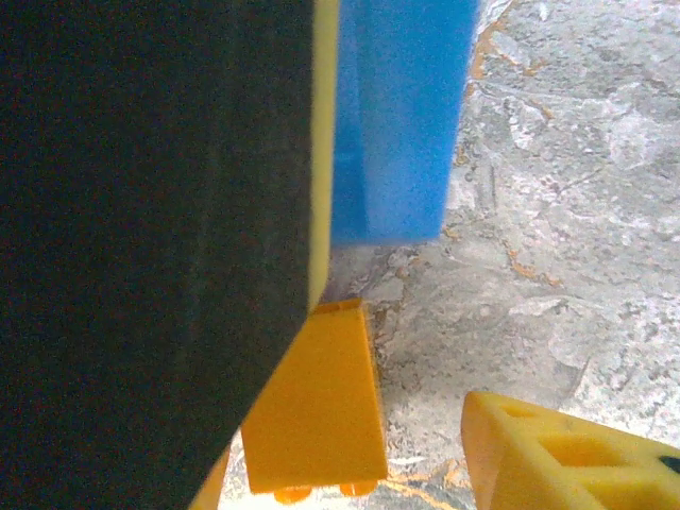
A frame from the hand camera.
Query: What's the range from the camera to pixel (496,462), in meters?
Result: Close to 0.069 meters.
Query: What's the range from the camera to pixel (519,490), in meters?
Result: Close to 0.062 meters.
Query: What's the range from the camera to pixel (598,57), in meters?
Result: Close to 0.119 meters.
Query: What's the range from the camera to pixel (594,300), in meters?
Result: Close to 0.117 meters.
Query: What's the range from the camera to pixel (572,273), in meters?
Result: Close to 0.118 meters.
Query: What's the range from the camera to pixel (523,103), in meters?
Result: Close to 0.120 meters.
